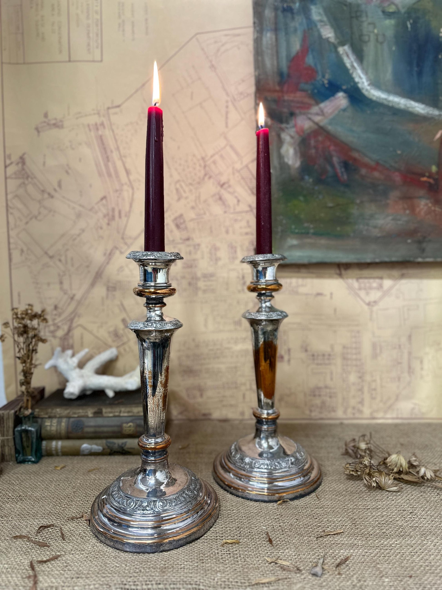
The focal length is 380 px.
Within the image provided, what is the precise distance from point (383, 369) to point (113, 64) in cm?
105

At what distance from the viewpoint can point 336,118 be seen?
94 cm

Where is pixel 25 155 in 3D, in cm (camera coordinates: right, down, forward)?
(-50, -36, 98)

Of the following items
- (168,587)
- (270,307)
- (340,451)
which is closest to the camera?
(168,587)

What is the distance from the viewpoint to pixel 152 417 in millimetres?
598

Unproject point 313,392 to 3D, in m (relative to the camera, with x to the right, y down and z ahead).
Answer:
(0.24, 0.26, 1.01)

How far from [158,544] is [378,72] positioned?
108 cm

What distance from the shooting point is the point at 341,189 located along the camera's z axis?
0.95m

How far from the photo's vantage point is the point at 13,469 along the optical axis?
773 mm

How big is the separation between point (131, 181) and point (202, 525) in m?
0.79

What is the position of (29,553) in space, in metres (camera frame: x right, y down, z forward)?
(-0.27, 0.36, 0.53)

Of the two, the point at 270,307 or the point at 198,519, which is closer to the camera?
the point at 198,519

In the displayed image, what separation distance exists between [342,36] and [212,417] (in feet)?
3.32

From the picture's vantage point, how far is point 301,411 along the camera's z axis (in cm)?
101

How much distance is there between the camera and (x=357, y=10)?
924 millimetres

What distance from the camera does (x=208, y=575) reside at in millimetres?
492

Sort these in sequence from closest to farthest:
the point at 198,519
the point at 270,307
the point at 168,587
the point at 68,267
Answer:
the point at 168,587 < the point at 198,519 < the point at 270,307 < the point at 68,267

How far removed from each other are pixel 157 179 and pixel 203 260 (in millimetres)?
451

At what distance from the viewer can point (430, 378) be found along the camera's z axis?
100 centimetres

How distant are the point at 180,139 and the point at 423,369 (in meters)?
0.87

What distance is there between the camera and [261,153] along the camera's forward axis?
702 mm

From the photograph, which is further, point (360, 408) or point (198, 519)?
point (360, 408)
